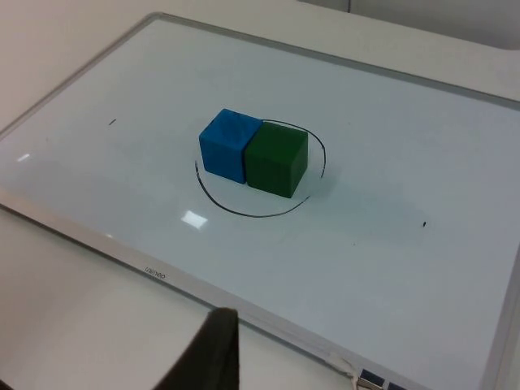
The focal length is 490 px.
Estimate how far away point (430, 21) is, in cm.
73.0
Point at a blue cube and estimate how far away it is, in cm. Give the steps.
Location: (224, 140)
Edge pixels: (217, 173), (235, 112)
Apparent span = √((235 − 217)² + (173 − 112)²) = 64 px
True span ≈ 6.6 cm
Depth = focal length × true span ÷ apparent span = 490 × 6.6 ÷ 64 = 50.5 cm
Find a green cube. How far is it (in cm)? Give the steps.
Location: (275, 154)
Edge pixels: (267, 191), (284, 127)
Apparent span = √((284 − 267)² + (191 − 127)²) = 66 px
True span ≈ 6.6 cm
Depth = focal length × true span ÷ apparent span = 490 × 6.6 ÷ 66 = 49.0 cm
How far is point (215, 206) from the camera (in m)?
0.499
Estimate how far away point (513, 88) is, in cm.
59.5
